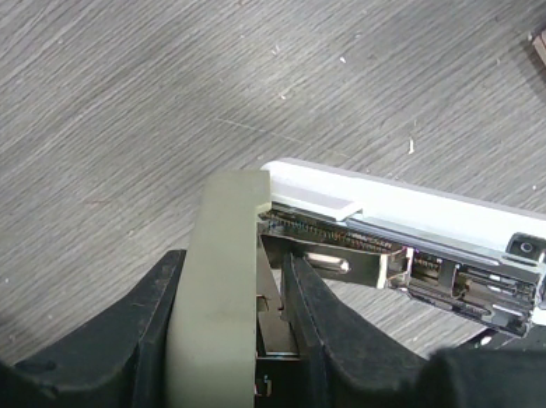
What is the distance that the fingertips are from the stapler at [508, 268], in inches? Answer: ~2.8 inches.
